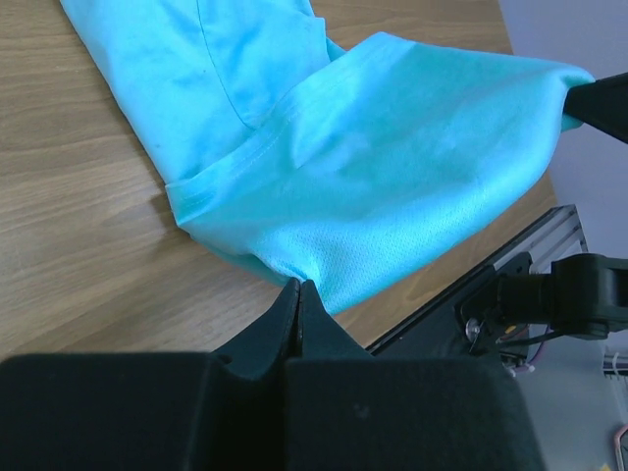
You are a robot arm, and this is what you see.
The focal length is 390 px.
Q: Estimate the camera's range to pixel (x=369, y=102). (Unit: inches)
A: That's 10.1 in.
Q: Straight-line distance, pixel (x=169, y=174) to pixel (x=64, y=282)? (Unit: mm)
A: approx 93 mm
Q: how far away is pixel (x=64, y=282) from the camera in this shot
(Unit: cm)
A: 22.9 cm.
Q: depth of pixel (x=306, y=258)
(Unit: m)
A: Roughly 0.155 m from the viewpoint.
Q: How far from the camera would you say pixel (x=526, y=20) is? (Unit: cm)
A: 62.4 cm from the camera.
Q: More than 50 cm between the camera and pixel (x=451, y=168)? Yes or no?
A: No.
